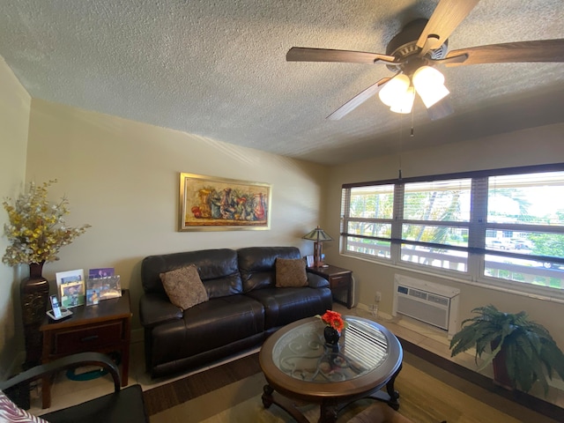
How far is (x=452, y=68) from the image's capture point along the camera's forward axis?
4.79 feet

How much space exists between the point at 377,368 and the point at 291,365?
0.56m

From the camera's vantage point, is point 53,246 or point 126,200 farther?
point 126,200

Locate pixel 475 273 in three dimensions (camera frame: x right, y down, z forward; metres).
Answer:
(2.20, 0.71, 2.66)

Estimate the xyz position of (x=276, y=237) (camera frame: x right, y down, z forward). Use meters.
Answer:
(-0.09, 0.42, 3.77)

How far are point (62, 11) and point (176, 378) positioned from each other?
8.47ft

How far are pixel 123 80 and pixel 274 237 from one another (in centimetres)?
266

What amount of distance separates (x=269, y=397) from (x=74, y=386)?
1.58 metres

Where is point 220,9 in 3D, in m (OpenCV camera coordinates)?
(-0.29, -0.95, 1.10)

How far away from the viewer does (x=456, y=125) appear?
2352 millimetres

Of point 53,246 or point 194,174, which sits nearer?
point 53,246

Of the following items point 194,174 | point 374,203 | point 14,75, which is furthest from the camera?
point 374,203

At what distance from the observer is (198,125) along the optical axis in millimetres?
2607

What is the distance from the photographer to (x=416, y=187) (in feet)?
10.6

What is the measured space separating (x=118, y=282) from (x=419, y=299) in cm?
345

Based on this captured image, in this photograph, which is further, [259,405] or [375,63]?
[259,405]

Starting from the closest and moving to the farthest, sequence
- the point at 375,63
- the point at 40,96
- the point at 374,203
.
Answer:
the point at 375,63
the point at 40,96
the point at 374,203

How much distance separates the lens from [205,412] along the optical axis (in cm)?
169

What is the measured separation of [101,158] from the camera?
7.88ft

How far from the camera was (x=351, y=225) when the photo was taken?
13.4 ft

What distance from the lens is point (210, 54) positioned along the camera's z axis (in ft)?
4.60

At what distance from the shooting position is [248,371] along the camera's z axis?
215cm

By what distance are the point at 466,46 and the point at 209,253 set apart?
9.54 feet
